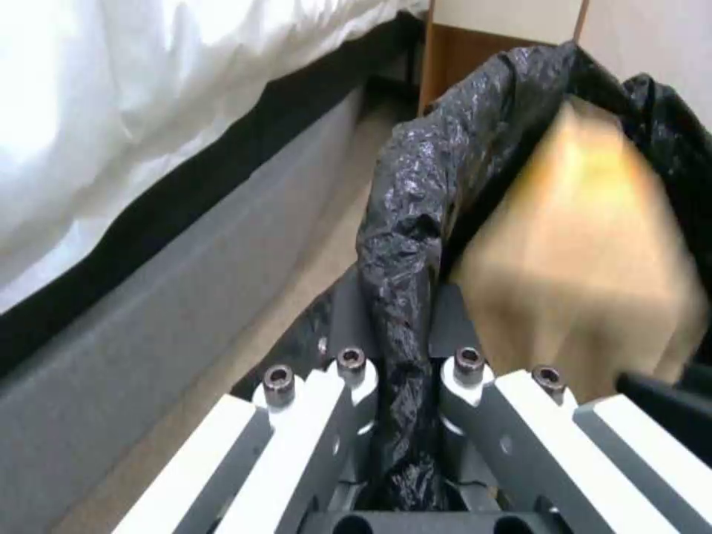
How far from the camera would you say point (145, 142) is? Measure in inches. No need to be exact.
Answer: 14 in
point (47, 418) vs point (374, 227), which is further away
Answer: point (47, 418)
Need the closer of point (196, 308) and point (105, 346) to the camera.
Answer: point (105, 346)
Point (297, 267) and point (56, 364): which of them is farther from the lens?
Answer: point (297, 267)
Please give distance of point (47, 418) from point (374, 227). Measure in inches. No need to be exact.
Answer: 17 in
